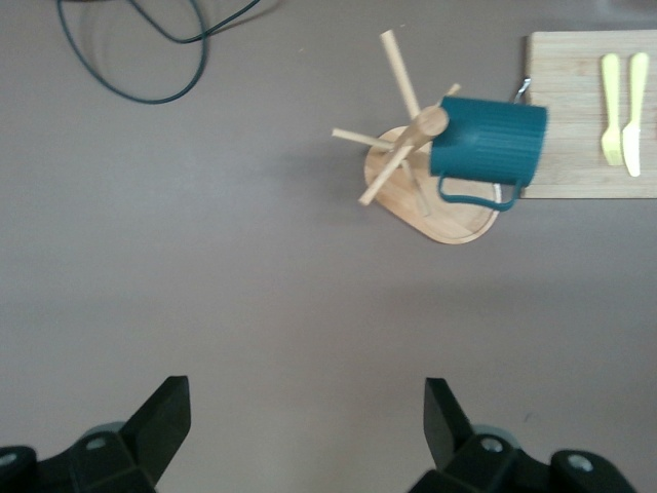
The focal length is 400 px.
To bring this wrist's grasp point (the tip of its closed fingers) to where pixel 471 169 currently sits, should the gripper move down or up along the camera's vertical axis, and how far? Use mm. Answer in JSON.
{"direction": "up", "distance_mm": 138}

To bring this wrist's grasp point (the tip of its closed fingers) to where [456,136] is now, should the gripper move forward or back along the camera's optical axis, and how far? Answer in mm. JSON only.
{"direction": "forward", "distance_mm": 192}

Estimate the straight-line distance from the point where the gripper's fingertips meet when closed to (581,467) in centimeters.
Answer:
10.0

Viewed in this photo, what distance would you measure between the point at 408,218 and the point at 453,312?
0.169 m

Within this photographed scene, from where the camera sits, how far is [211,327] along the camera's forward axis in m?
0.645

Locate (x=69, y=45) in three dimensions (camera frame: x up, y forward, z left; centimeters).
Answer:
(31.3, 60.2, 40.1)

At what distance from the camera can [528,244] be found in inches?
24.43

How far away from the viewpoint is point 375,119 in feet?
1.985

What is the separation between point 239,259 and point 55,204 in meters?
0.306

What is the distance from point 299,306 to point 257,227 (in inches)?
5.60

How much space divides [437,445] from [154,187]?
0.605 metres

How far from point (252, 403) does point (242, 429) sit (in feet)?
0.166

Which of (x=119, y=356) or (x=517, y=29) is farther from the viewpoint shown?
(x=119, y=356)

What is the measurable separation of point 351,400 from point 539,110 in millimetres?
501

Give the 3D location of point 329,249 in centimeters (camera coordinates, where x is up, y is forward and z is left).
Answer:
(0.3, 62.8, 0.4)

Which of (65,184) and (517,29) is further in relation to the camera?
(65,184)

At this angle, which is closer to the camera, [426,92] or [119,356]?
[426,92]

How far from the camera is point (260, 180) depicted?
0.618 m

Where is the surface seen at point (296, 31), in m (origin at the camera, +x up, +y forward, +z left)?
(0.329, 0.593, 0.054)

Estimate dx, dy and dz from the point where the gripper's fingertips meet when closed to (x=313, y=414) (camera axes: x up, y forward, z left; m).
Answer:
(-0.209, 0.493, 0.020)

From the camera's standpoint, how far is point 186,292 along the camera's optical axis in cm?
64.0

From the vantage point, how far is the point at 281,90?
603mm

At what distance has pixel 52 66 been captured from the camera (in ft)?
1.986

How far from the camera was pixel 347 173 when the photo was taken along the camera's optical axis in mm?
614

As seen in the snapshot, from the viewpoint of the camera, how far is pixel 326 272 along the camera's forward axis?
2.072ft
